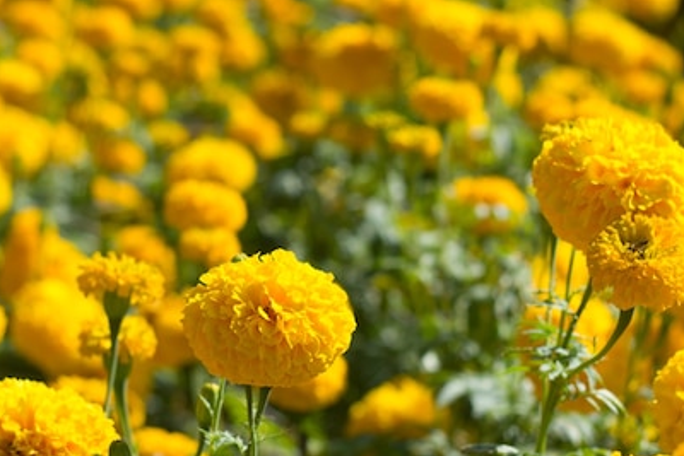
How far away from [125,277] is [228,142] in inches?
56.9

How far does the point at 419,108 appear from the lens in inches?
115

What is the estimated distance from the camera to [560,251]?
2819 millimetres

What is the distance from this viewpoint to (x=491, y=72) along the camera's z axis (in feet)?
10.6

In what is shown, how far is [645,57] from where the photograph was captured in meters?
3.82

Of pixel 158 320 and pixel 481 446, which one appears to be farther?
pixel 158 320

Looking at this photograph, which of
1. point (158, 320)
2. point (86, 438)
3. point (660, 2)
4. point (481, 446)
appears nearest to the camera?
point (86, 438)

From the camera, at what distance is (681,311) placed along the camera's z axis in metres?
2.21

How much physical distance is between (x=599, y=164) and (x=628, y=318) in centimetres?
18

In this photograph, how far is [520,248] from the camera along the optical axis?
2944 mm

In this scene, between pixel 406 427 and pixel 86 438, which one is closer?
pixel 86 438

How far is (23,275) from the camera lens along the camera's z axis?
295 cm

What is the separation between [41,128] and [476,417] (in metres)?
1.52

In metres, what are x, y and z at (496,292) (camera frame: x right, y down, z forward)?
(0.30, 0.13, 2.77)

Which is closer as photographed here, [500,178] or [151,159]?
[500,178]

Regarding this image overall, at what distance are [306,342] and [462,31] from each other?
183 cm

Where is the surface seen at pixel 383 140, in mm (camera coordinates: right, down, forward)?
(91, -189, 3077)

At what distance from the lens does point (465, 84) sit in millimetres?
3032

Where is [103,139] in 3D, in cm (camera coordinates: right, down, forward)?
(-64, -24, 376)

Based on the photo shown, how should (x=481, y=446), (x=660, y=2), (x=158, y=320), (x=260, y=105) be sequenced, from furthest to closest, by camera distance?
(x=660, y=2)
(x=260, y=105)
(x=158, y=320)
(x=481, y=446)

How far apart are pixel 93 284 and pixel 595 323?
0.92 m

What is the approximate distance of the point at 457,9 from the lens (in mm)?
3319

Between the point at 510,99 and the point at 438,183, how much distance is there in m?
0.75
